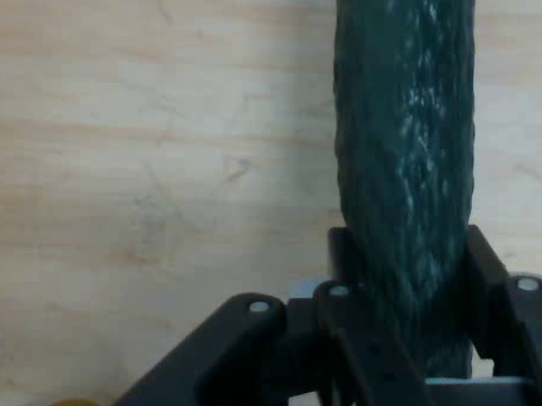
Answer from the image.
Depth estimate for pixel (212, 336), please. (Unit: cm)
13.4 cm
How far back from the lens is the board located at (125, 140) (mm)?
240 mm
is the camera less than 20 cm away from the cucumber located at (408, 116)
Yep
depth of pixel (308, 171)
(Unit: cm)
23.3 cm
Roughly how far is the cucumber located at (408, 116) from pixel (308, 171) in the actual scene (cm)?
7.3 cm
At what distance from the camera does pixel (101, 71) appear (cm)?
24.3 cm
